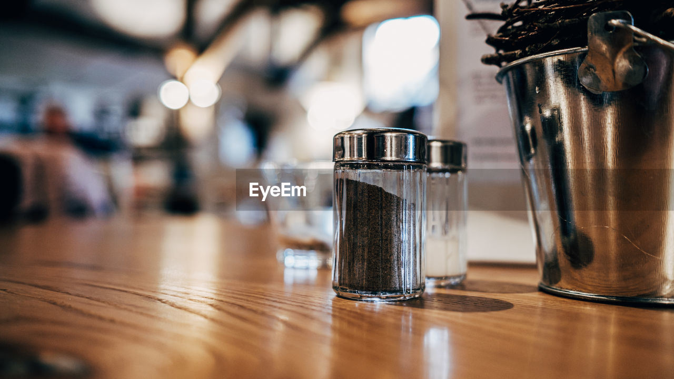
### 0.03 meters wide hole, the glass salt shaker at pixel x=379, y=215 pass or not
No.

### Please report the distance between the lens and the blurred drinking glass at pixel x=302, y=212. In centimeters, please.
Roughly 39.2 centimeters from the viewpoint.

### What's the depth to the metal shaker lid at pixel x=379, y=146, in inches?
Estimated at 9.2 inches.

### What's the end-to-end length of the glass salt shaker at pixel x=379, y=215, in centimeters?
Around 7.6 centimeters, longest side.

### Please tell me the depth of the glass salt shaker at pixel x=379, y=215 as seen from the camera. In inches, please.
That's 9.4 inches.

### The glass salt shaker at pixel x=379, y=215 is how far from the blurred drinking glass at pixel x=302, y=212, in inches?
I'd say 6.2 inches.

